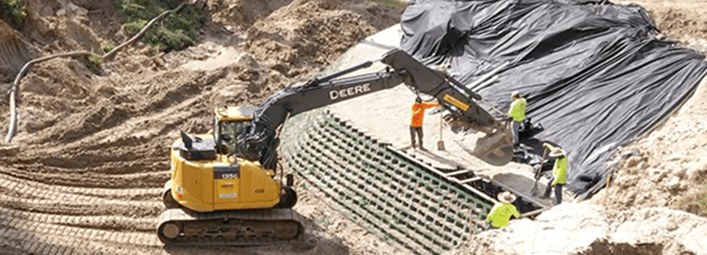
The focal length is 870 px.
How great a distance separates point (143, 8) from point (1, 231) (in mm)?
11986

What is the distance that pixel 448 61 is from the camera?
68.7 ft

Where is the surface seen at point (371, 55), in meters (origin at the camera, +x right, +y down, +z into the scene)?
(0.47, -1.89, 22.84)

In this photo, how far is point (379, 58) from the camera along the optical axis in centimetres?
1449

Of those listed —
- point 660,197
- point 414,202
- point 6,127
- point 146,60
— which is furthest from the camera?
point 146,60

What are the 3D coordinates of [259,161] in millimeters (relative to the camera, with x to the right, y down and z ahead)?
(-1539, 558, 14281)

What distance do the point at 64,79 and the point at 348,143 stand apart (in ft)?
23.3

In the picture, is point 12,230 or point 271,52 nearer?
point 12,230

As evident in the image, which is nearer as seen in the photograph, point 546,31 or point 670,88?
point 670,88

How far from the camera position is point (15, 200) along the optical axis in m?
15.5

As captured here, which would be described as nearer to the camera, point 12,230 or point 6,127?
point 12,230

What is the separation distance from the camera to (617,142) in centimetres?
1585

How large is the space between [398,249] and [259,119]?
3.28 meters

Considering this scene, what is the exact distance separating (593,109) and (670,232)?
9.69 metres

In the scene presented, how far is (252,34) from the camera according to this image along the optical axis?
24188 millimetres

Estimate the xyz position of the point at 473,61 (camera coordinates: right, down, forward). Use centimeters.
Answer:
(280, -155, 2044)

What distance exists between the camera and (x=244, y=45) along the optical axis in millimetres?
23984

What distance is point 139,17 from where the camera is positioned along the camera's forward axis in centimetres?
2478

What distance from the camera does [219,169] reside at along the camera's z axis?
45.5 ft

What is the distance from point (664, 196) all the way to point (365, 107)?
7.99 m

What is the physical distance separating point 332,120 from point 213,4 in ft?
32.1

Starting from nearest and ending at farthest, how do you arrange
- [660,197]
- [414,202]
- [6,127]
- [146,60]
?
1. [660,197]
2. [414,202]
3. [6,127]
4. [146,60]

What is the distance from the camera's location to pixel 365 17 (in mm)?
25734
